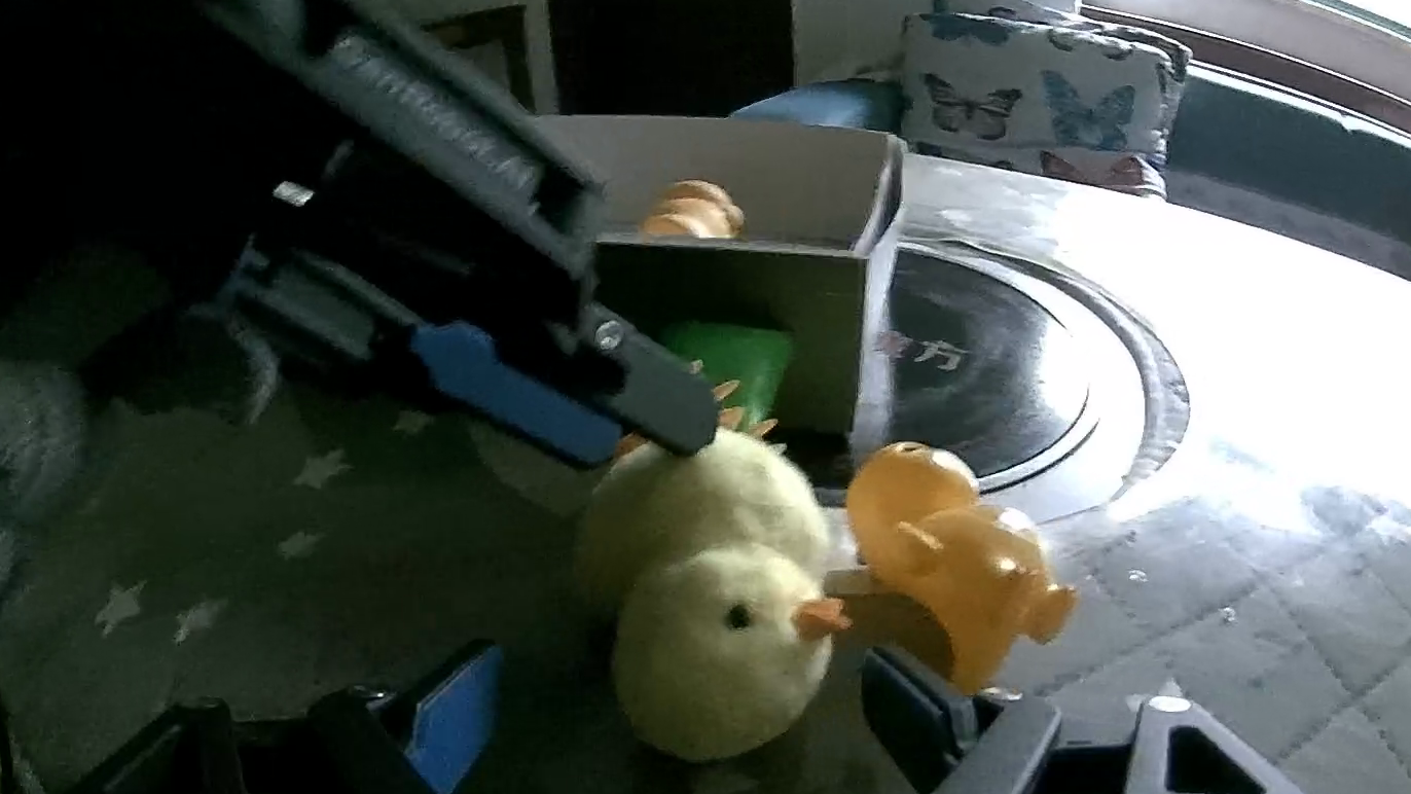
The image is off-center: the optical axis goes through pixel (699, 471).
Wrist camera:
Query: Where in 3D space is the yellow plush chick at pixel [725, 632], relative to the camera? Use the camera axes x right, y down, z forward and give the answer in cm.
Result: (0.9, 3.2, 14.7)
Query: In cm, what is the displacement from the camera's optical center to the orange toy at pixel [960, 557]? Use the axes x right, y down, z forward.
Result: (6.3, 2.0, 16.4)
